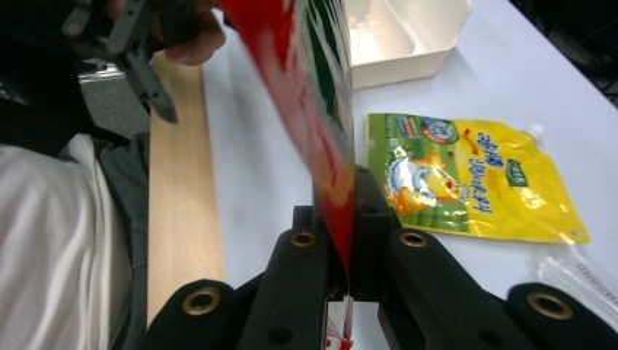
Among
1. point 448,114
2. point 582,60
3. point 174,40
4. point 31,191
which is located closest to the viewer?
point 174,40

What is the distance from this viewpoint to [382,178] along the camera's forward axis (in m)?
0.315

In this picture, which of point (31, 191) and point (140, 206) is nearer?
point (31, 191)

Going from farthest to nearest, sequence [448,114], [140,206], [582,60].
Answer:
[582,60], [448,114], [140,206]

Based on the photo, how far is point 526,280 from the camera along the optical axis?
28.3 cm

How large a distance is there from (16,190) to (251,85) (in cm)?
26.0

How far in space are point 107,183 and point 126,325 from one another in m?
0.166

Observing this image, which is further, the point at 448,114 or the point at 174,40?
the point at 448,114

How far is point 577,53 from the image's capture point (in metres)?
1.373

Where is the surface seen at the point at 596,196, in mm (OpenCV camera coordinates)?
(302, 23, 329)

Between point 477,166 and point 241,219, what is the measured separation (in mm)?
244

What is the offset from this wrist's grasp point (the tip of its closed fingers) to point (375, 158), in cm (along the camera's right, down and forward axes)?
(6.0, -2.3, 21.5)

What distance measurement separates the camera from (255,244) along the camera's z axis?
0.298m

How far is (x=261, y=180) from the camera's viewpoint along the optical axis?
0.334 meters

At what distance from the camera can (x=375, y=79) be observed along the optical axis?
387mm

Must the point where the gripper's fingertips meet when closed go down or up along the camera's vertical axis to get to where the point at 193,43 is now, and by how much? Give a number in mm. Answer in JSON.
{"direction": "up", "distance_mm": 115}

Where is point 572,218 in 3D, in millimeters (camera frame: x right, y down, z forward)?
(248, 41, 296)

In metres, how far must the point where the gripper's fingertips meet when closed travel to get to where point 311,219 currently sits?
0.027

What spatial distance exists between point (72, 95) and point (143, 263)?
0.262 meters

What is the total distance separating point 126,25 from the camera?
0.180m

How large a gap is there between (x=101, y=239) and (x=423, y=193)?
0.322m

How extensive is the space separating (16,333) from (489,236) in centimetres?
39.6

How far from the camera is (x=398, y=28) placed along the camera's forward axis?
385 millimetres

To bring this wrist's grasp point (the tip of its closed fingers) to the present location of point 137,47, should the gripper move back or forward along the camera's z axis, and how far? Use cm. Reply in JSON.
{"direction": "forward", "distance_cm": 7.3}

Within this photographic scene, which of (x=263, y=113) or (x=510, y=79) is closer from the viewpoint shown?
(x=263, y=113)

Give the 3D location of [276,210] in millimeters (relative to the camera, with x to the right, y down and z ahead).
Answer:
(-32, 36, 316)

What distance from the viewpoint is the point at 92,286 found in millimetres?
289
